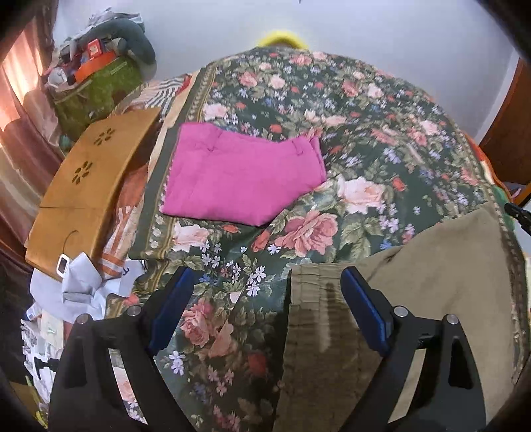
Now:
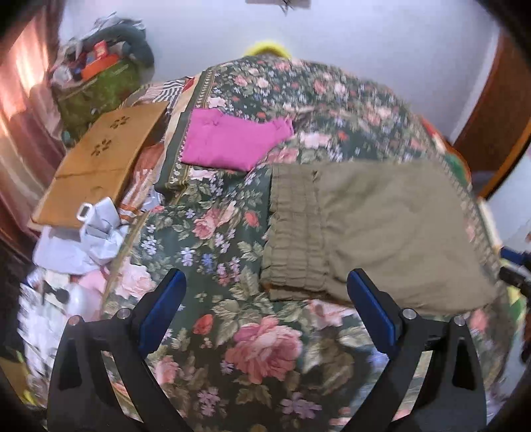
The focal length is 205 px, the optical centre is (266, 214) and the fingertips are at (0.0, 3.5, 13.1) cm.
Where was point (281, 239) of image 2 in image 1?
out of view
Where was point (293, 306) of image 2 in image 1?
out of view
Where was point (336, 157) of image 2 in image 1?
[390, 225]
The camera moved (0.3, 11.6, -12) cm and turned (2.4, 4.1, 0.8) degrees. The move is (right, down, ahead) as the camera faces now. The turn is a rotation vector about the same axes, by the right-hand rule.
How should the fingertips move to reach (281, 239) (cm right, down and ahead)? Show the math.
In image 1: out of view, so can't triangulate
Estimated depth: about 17.5 cm
Right of the camera = (x - centre x) * depth / focal length = (281 - 266) * 17.5 / 205 = 1.3 cm
Down from the camera = (y - centre y) * depth / focal length = (239 - 214) * 17.5 / 205 = 2.1 cm
From the fingertips = (right, down, depth) - fingertips = (1.3, 2.1, 17.5) - (0.0, 3.5, 13.1) = (1.3, -1.4, 4.4) cm
Would the fingertips close on that exact spot? no
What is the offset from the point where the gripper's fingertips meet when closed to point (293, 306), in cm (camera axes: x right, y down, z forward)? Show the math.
In image 1: out of view, so can't triangulate
Estimated depth: about 15.8 cm
Right of the camera: about 2.3 cm
Down from the camera: about 7.7 cm
From the fingertips = (right, down, depth) - fingertips = (2.3, 7.7, 15.8) - (0.0, 3.5, 13.1) = (2.3, 4.2, 2.7) cm
Would the fingertips close on that exact spot? no
